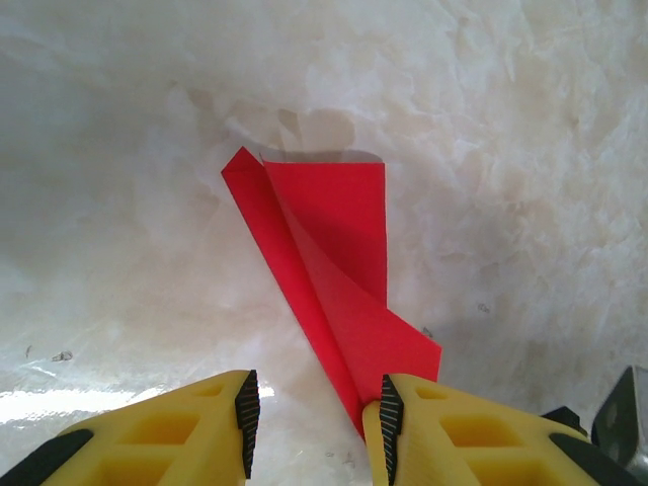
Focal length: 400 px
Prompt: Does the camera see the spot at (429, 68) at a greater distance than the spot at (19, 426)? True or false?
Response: True

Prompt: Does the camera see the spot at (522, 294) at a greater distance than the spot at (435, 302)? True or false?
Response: True

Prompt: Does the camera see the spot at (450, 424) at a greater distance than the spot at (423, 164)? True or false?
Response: False

